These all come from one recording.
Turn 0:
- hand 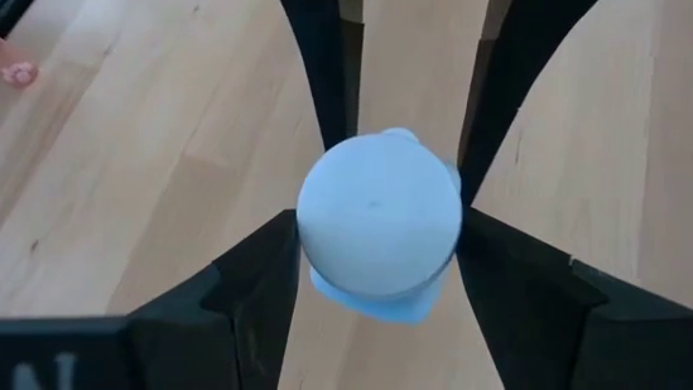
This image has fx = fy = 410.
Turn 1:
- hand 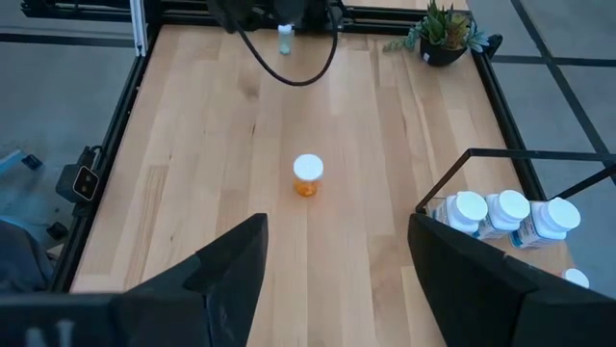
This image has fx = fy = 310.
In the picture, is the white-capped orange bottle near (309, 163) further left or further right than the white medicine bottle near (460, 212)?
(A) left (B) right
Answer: A
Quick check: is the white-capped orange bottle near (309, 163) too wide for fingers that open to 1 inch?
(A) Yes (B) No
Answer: A
